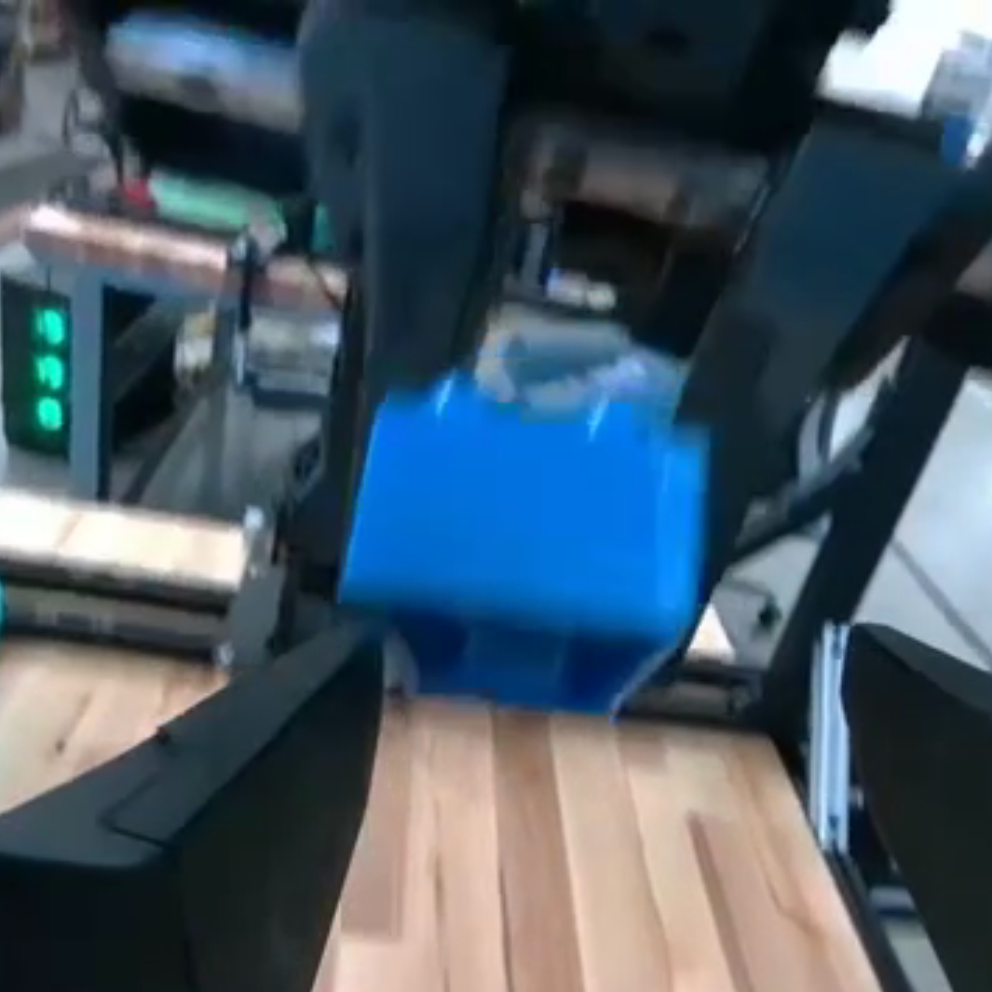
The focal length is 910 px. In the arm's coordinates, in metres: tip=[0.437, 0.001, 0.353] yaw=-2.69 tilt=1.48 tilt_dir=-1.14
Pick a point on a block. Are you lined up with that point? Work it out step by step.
Block: pixel (529, 532)
Spot straight below the gripper: (632, 668)
Gap right in the picture ≈ -0.017 m
Gap up in the picture ≈ -0.010 m (as if seen from straight overhead; perspective puts the point's pixel above the landing spot)
Picture right, in the arm's axes = (cos(yaw), sin(yaw)) = (cos(-2.69), sin(-2.69)) = (-0.900, -0.436)
Picture up, in the arm's axes = (-sin(yaw), cos(yaw)) = (0.436, -0.900)
Move = gap right · picture right + gap up · picture up = -0.017 · (-0.900, -0.436) + (-0.010) · (0.436, -0.900) = (0.011, 0.016) m
Goal = tip + move = (0.437, 0.001) + (0.011, 0.016) = (0.448, 0.017) m
Length of the move = √(0.011² + 0.016²) = 0.019 m
Lined up (within 0.02 m)? 0.019 < 0.02, so yes
